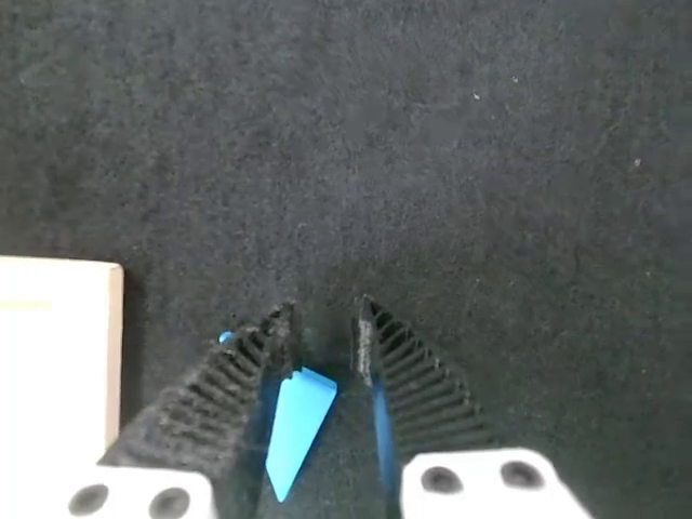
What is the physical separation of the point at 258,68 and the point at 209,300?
0.065 meters

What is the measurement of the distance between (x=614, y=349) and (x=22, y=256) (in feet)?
0.547

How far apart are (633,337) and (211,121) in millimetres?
131

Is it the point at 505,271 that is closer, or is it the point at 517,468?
the point at 517,468

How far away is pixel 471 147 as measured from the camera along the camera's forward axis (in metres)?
0.134

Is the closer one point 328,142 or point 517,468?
point 517,468

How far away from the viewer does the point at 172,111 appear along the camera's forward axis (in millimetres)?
134

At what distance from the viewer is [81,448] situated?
137 mm

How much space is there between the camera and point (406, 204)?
0.135m

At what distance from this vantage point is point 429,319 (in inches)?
5.39

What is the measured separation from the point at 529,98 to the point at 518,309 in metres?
0.058

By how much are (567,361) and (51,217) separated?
14.8cm

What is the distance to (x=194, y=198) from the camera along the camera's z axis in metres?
0.136

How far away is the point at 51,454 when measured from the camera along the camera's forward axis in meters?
0.138

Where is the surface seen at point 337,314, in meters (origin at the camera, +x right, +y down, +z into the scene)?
(-0.001, 0.017, 0.137)

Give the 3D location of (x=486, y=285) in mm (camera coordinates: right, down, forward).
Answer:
(41, 9, 136)

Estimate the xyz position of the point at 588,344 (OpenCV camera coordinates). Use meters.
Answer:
(0.069, 0.026, 0.137)

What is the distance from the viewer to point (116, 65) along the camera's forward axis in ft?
0.439

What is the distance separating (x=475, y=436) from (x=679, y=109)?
0.110 meters

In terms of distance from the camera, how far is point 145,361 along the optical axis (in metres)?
0.138
